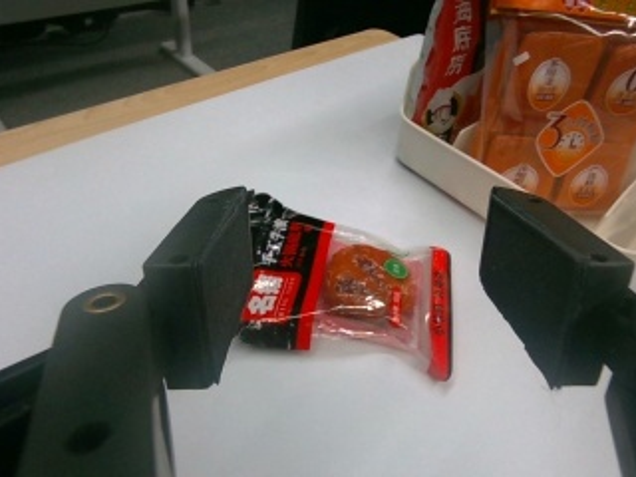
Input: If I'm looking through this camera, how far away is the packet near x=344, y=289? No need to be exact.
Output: 11 in
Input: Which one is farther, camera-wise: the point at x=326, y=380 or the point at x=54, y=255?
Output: The point at x=54, y=255
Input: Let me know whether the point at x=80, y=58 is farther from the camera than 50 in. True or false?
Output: True
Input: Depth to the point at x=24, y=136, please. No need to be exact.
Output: 16 in
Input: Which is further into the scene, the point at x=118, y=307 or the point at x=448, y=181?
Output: The point at x=448, y=181
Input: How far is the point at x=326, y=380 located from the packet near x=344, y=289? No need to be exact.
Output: 2 in
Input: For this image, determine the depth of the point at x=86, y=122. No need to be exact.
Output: 17 in
